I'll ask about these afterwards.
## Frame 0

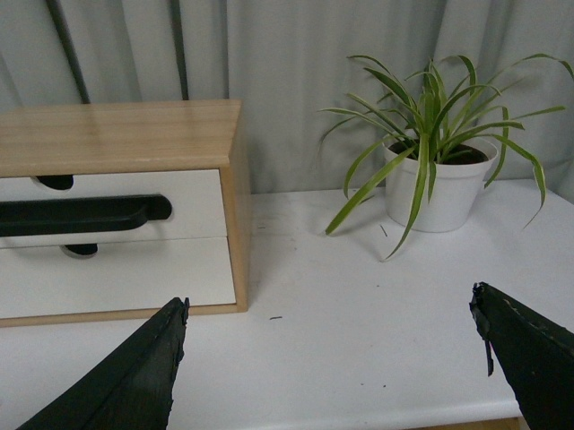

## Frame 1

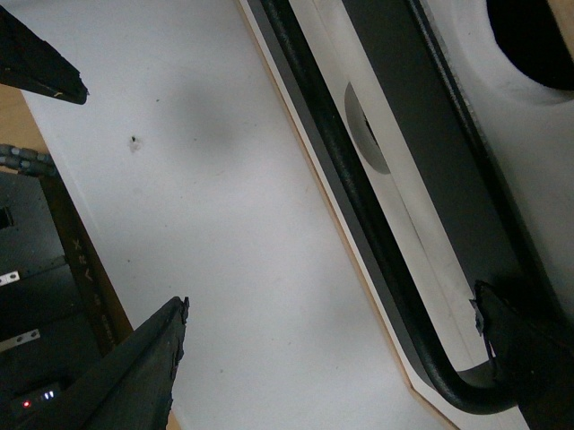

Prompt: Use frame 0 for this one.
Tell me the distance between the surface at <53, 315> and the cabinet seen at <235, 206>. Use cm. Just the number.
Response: 27.5

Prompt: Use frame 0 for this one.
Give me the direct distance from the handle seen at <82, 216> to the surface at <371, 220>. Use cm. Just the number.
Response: 44.8

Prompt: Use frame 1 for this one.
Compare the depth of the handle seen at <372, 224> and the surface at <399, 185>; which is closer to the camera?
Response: handle seen at <372, 224>

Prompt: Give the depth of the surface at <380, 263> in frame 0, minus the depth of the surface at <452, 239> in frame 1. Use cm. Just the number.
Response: 41.5

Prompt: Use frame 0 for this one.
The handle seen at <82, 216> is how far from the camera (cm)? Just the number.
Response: 33.9

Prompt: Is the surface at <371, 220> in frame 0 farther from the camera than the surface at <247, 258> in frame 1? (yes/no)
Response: Yes.

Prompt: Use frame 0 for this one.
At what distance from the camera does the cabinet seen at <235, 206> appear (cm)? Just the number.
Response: 37.5

